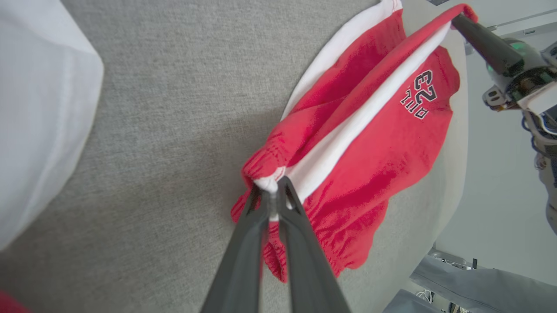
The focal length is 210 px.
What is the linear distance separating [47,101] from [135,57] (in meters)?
0.044

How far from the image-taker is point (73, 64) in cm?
9.2

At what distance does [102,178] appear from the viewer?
0.098m

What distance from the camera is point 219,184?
5.37 inches

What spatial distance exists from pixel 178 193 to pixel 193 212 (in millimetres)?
15

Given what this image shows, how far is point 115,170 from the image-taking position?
10.2cm

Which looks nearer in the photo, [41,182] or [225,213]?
[41,182]

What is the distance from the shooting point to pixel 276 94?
0.547 feet

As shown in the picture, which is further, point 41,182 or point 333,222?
point 333,222

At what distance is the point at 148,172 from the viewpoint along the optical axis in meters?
0.111

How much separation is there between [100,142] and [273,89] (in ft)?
0.375

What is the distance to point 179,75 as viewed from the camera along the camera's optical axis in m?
0.121

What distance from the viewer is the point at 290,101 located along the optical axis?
0.172 meters

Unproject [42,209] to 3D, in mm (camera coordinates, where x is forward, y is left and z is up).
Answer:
(85, 99, -18)

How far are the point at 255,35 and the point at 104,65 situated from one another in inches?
3.96

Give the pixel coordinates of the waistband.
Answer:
(270, 182)

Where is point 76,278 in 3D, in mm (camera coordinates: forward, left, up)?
(92, 92, -50)

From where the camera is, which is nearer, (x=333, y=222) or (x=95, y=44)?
(x=95, y=44)
